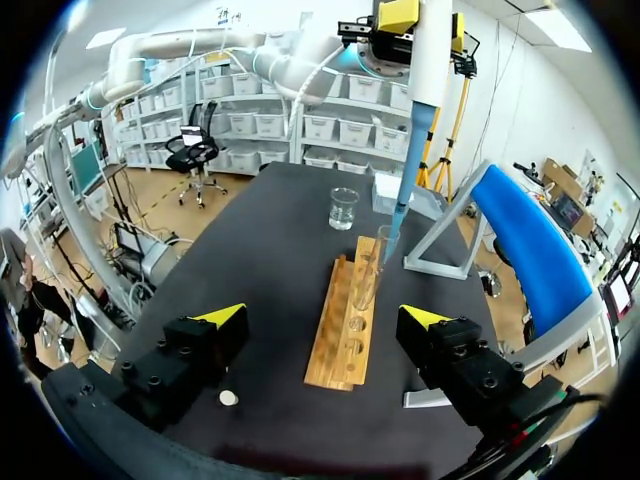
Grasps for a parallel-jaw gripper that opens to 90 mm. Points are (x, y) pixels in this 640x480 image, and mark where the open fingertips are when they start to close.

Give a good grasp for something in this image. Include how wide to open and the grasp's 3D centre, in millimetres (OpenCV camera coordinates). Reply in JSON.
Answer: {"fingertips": [[325, 203], [360, 209]], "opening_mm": 83, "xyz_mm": [44, -64, 491]}

